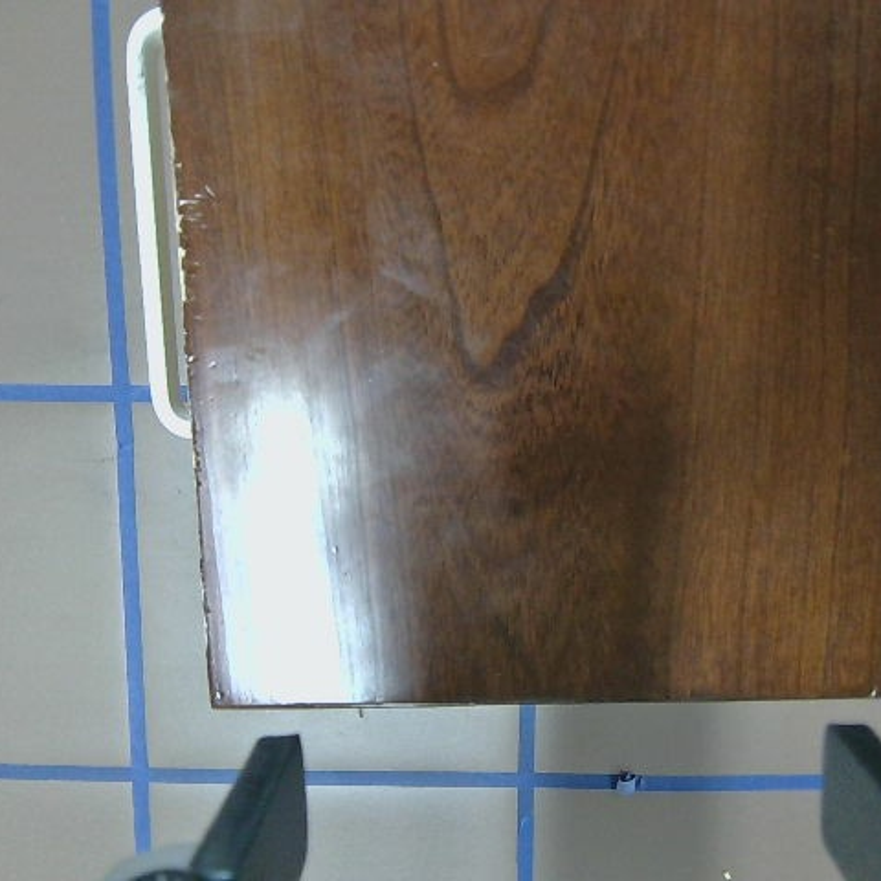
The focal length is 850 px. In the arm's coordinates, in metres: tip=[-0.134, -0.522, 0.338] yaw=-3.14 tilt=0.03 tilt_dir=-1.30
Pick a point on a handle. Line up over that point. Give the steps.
Handle: pixel (145, 46)
Where the gripper would land: (533, 578)
Error right in the picture ≈ -0.144 m
Error up in the picture ≈ 0.196 m
Picture right, in the arm's axes = (cos(yaw), sin(yaw)) = (cos(-3.14), sin(-3.14)) = (-1.000, -0.002)
Picture up, in the arm's axes = (-sin(yaw), cos(yaw)) = (0.002, -1.000)
Move = error right · picture right + error up · picture up = -0.144 · (-1.000, -0.002) + 0.196 · (0.002, -1.000) = (0.144, -0.196) m
New position = tip + move = (-0.134, -0.522) + (0.144, -0.196) = (0.010, -0.718) m
Distance to move = √(0.144² + (-0.196)²) = 0.243 m
Already lined up (within 0.02 m)? 0.243 ≥ 0.02, so no
